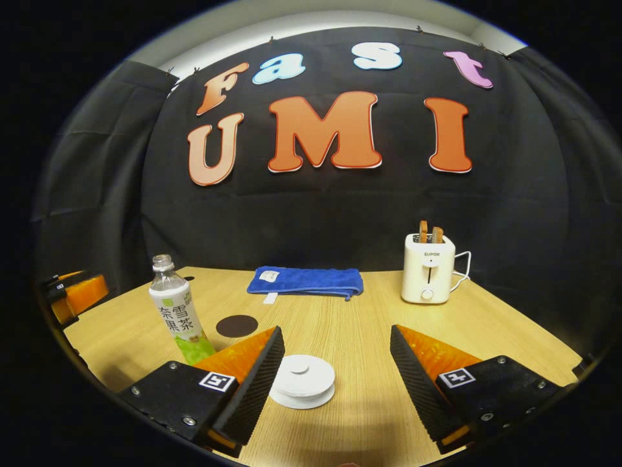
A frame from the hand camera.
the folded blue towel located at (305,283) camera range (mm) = 585
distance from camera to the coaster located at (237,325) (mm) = 389
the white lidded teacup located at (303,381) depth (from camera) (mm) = 170
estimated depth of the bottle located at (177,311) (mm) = 195
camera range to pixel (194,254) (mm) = 761
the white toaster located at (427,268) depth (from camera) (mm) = 413
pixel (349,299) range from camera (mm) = 516
